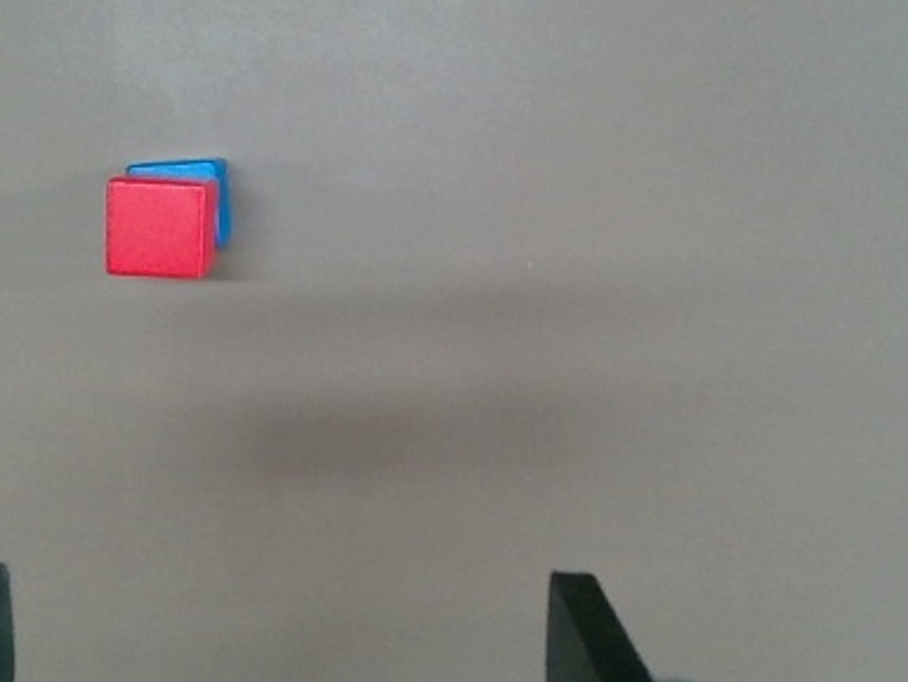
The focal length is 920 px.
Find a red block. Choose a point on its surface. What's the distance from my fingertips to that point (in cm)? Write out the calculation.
Where the fingertips would meet: pixel (287, 591), depth ≈ 16.4 cm
Red block: pixel (161, 220), depth ≈ 45.4 cm
Forward = object depth − fingertip depth = 45.4 − 16.4 = 29.0 cm
Right of the fingertips ≈ -8.2 cm
Down from the fingertips ≈ -7.9 cm
Total distance = √(forward² + right² + down²) = √(29.0² + (-8.2)² + (-7.9)²) = 31.2 cm
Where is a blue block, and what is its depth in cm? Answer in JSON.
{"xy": [204, 166], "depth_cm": 50.3}
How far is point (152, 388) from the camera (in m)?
0.569
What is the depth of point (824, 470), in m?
0.580
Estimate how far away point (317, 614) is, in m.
0.592
